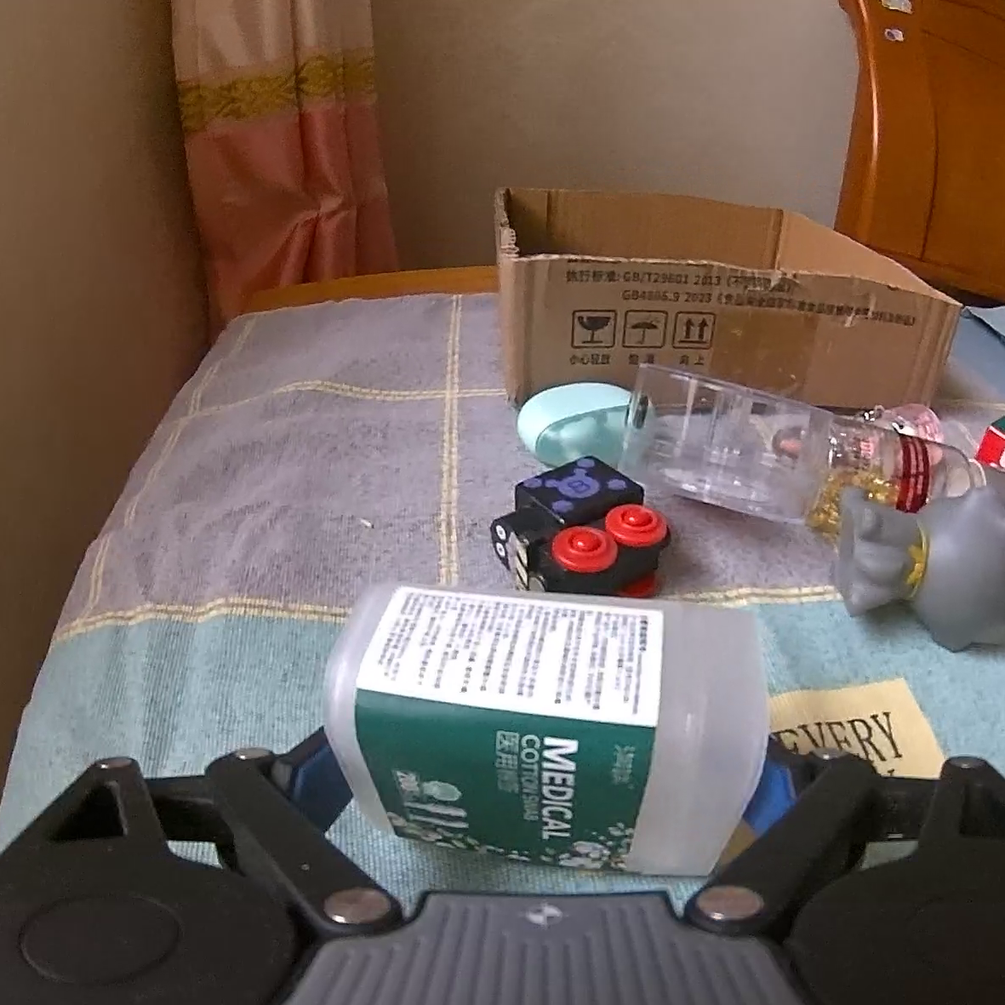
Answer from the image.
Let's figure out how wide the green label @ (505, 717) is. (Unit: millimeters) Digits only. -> 53
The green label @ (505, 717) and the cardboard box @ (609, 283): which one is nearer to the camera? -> green label
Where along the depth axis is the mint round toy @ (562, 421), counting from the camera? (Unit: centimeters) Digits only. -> 26.0
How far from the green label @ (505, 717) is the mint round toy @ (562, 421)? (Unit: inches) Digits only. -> 7.0
